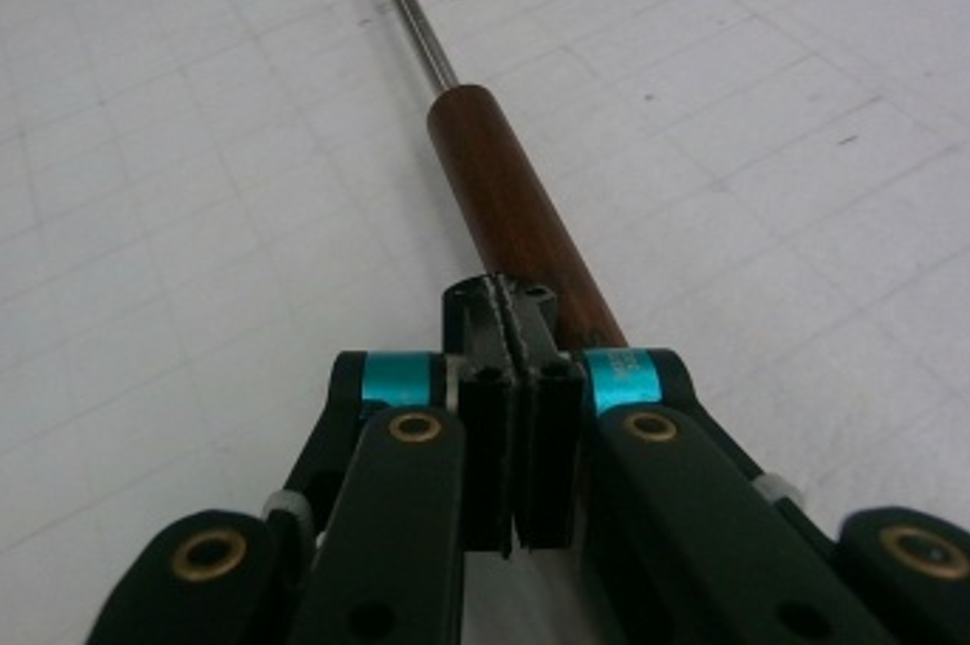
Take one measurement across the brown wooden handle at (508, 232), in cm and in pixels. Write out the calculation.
True size ≈ 1.5 cm
Edges: (479, 249), (554, 208)
Size in pixels = √((554 - 479)² + (249 - 208)²) = 85 px
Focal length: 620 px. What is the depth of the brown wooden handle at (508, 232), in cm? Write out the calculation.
Distance from the camera = focal length × true size / size in pixels = 620 × 1.5 / 85 = 10.9 cm
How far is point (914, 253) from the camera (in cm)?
11.8
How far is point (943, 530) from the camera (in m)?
0.055
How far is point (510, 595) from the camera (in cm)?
9.4
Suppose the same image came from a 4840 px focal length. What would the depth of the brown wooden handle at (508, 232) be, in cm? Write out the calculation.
Distance from the camera = focal length × true size / size in pixels = 4840 × 1.5 / 85 = 85.4 cm
